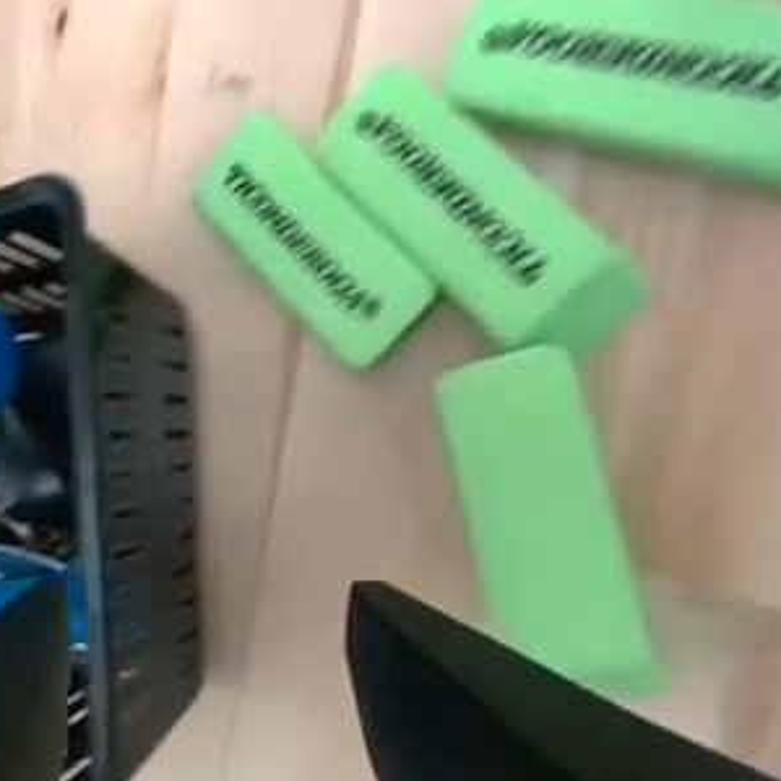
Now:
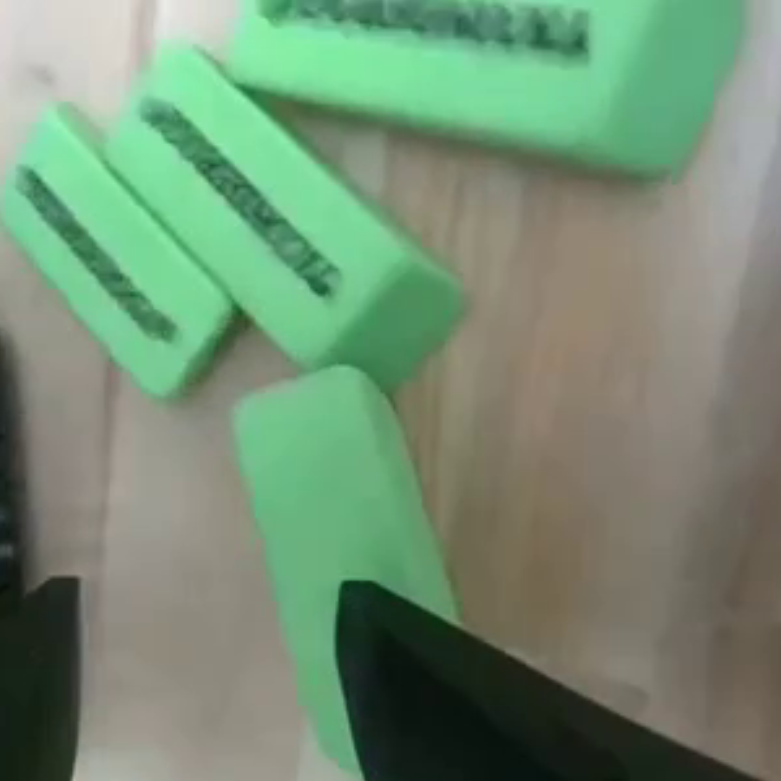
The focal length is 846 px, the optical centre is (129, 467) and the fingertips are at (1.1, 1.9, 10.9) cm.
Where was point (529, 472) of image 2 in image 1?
[698, 433]
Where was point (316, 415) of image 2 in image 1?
[522, 388]
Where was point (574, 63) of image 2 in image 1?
[771, 101]
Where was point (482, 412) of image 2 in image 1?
[660, 384]
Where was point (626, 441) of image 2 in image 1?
out of view
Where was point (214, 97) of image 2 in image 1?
[429, 112]
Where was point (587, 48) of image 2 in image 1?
out of view
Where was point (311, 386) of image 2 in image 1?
[518, 362]
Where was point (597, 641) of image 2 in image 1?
[751, 571]
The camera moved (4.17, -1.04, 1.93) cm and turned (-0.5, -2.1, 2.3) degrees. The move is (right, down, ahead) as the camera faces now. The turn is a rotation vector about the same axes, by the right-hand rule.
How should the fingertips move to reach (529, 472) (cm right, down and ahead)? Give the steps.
Match in image 1: (698, 433)
Lens distortion: small
Without the rotation = (698, 433) rotated by (0.5, 2.1, -2.3) degrees = (742, 401)
Shift in x = 742 - 529 = 213 px
Pixels from centre = 742 - 129 = 613 px
Depth = (focal length · move right - pixels from centre · move ahead) / shift = (846 · 4.17 - 613 · 1.93) / 213 = (3527.82 - 1183.09) / 213 = 2344.73 / 213 = 11.0 cm
Right of the camera = (x - centre x) · depth / focal length = (529 - 129) · 11.0 / 846 = 5.2 cm
Down from the camera = (y - centre y) · depth / focal length = (472 - 467) · 11.0 / 846 = 0.1 cm
From the fingertips = (right, down, depth) - fingertips = (5.2, 0.1, 11.0) - (1.1, 1.9, 10.9) = (4.1, -1.8, 0.1) cm
If I closed now, would that point be between the fingertips? maybe
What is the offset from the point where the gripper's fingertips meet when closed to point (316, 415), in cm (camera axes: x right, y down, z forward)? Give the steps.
Match in image 1: (522, 388)
Lens distortion: small
Without the rotation = (522, 388) rotated by (0.5, 2.1, -2.3) degrees = (557, 362)
Shift in x = 557 - 316 = 241 px
Pixels from centre = 557 - 129 = 428 px
Depth = (focal length · move right - pixels from centre · move ahead) / shift = (846 · 4.17 - 428 · 1.93) / 241 = (3527.82 - 826.04) / 241 = 2701.78 / 241 = 11.2 cm
Right of the camera = (x - centre x) · depth / focal length = (316 - 129) · 11.2 / 846 = 2.5 cm
Down from the camera = (y - centre y) · depth / focal length = (415 - 467) · 11.2 / 846 = -0.7 cm
From the fingertips = (right, down, depth) - fingertips = (2.5, -0.7, 11.2) - (1.1, 1.9, 10.9) = (1.4, -2.6, 0.3) cm
If I closed now, would that point be between the fingertips? no
